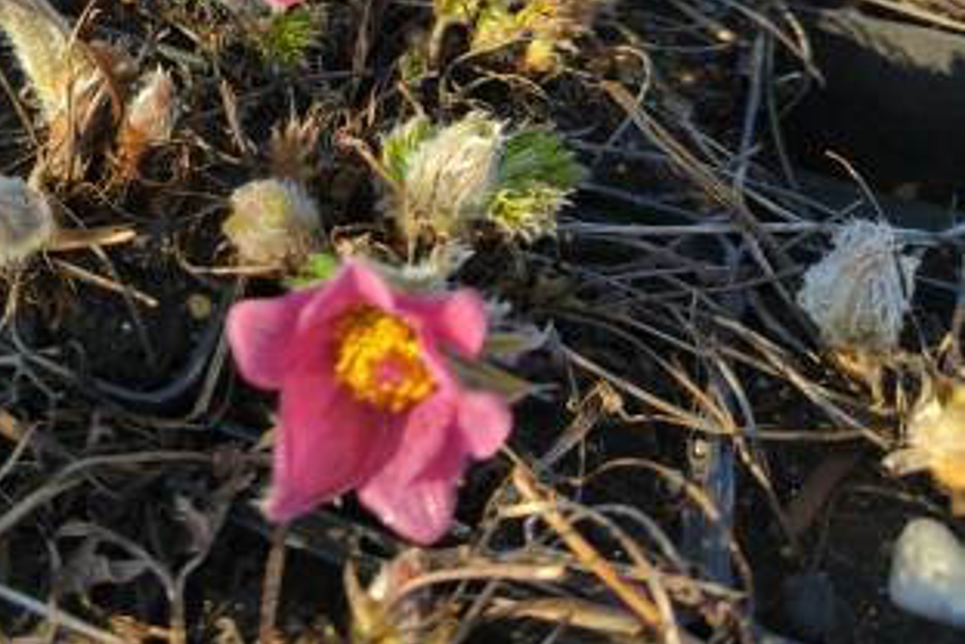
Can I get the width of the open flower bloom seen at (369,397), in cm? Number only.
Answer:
6.2
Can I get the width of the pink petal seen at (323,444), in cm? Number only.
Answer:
2.3
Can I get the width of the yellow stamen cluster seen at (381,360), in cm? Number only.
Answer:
2.4
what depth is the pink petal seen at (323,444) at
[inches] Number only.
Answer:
17.3
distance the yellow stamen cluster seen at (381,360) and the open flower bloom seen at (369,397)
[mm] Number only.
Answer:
8
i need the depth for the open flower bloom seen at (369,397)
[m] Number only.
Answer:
0.442
